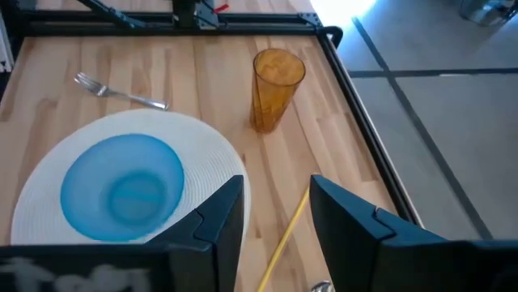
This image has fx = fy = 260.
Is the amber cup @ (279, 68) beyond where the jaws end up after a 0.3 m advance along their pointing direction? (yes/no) Yes.
